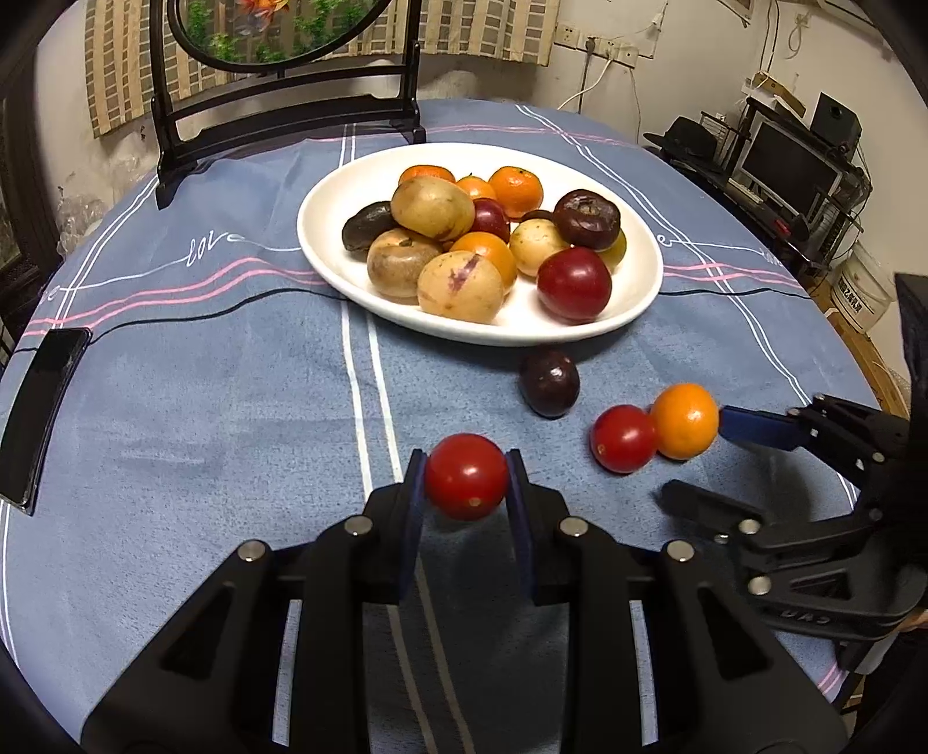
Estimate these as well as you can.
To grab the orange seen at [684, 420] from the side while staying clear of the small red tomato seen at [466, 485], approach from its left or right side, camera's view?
Right.
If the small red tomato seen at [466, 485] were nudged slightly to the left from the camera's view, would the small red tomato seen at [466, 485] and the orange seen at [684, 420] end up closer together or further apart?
Further apart.
